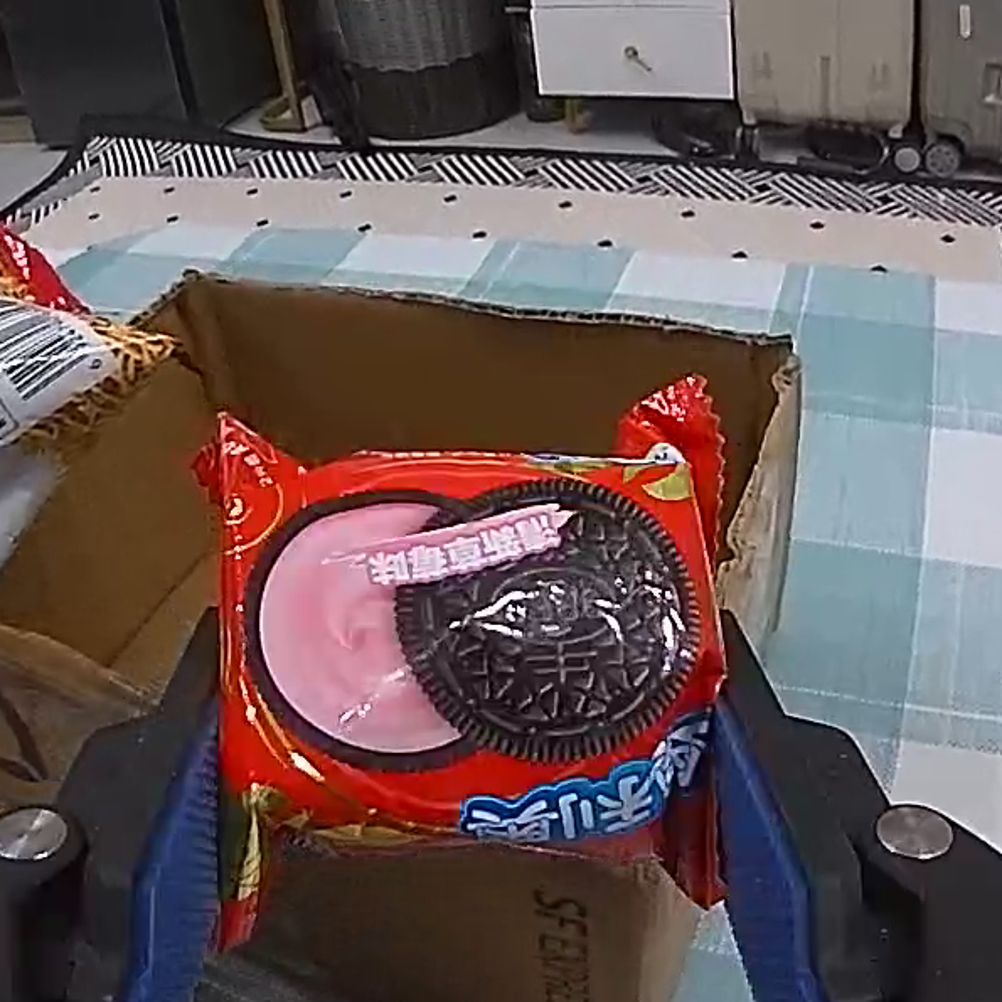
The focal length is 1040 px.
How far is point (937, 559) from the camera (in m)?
0.335
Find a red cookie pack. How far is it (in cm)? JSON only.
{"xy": [452, 642], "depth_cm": 10.1}
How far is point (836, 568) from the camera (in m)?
0.340
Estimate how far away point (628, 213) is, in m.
1.697
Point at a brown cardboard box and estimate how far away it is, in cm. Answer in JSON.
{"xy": [499, 945], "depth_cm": 16.5}
